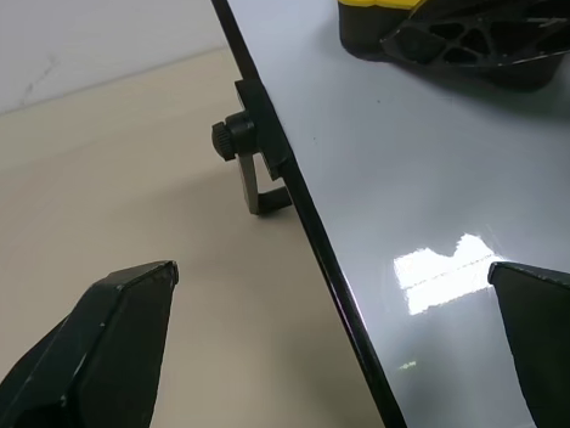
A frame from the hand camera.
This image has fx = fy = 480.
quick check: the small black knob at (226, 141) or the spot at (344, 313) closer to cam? That's the spot at (344, 313).
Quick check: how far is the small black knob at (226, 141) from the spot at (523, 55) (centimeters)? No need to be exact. Roughly 9 centimeters.
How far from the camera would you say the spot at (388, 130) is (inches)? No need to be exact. About 6 inches.
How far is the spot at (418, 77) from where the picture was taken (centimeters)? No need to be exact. About 15 centimeters from the camera.
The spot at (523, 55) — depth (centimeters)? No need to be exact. I'd estimate 13 centimeters.
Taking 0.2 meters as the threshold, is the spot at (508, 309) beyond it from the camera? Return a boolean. False
